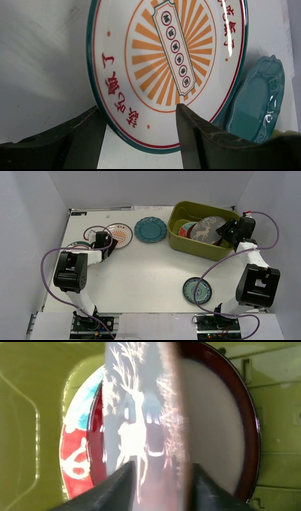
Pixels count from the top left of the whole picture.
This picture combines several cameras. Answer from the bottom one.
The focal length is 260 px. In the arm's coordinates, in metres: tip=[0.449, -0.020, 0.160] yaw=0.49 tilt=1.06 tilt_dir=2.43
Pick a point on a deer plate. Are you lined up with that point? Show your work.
Deer plate: at (145, 417)
Going straight down, the gripper lands at: (162, 469)
Error right in the picture ≈ -0.005 m
Error up in the picture ≈ 0.030 m
Picture right, in the arm's axes = (cos(yaw), sin(yaw)) = (cos(0.49), sin(0.49)) = (0.882, 0.471)
Picture up, in the arm's axes = (-sin(yaw), cos(yaw)) = (-0.471, 0.882)
Move = error right × picture right + error up × picture up = -0.005 × (0.882, 0.471) + 0.030 × (-0.471, 0.882) = (-0.019, 0.024) m
Target = tip + move = (0.449, -0.020) + (-0.019, 0.024) = (0.430, 0.004) m
Length of the move = √((-0.019)² + 0.024²) = 0.031 m
Lined up (within 0.02 m)? 0.031 ≥ 0.02, so no
